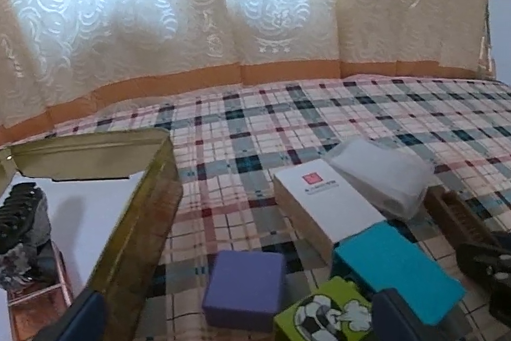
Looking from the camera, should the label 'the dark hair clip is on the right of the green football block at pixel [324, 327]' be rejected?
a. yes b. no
a.
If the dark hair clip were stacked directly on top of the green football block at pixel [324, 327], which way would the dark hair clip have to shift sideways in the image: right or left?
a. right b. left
a.
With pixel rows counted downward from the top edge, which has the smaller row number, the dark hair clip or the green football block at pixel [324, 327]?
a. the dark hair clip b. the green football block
a.
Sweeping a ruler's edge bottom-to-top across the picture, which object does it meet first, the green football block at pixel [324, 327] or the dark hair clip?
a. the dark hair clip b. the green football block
b.
